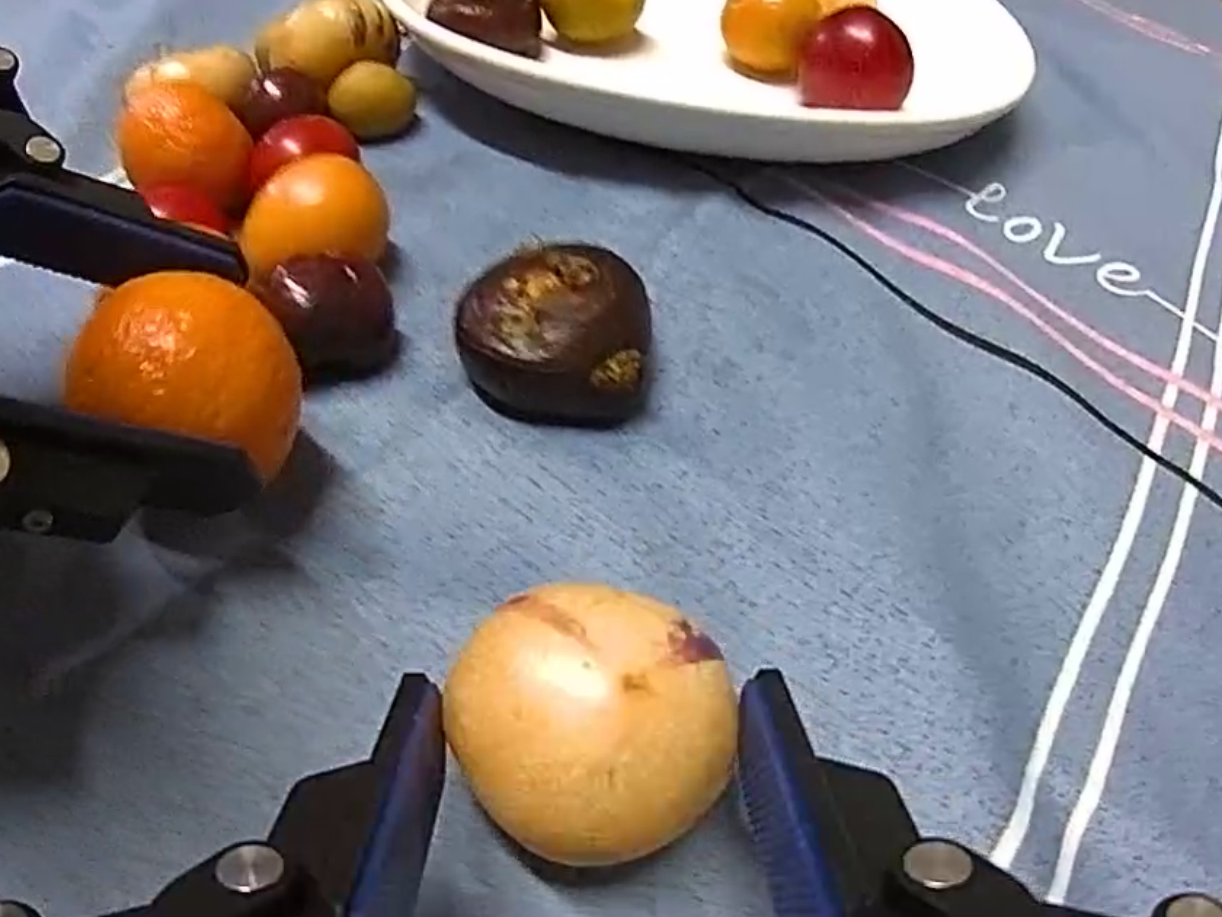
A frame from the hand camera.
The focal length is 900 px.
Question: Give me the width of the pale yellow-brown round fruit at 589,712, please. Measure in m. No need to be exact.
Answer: about 0.04m

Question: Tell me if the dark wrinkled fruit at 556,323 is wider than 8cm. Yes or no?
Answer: no

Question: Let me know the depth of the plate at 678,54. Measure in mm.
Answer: about 309mm

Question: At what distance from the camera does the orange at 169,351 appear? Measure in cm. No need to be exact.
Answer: about 14cm

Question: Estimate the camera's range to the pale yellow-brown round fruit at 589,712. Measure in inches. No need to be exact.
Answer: about 4in

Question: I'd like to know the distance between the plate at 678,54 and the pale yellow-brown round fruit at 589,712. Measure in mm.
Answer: about 276mm

